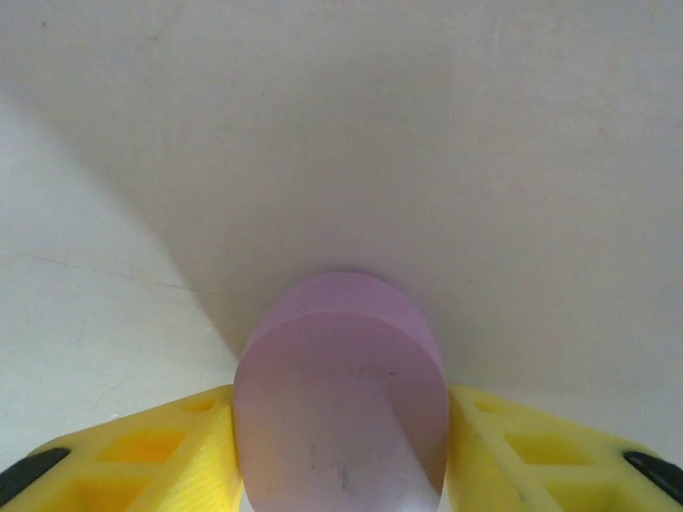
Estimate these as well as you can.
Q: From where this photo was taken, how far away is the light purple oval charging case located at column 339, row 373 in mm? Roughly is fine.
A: Depth: 74 millimetres.
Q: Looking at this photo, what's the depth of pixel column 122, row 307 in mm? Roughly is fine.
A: Estimated at 100 millimetres.
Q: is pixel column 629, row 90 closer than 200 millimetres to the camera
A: Yes.
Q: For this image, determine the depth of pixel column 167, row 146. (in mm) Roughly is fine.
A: The camera is 86 millimetres from pixel column 167, row 146.
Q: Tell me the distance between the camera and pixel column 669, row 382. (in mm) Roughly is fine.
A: 96 millimetres from the camera.
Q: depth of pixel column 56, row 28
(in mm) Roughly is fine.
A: It's 80 millimetres away.
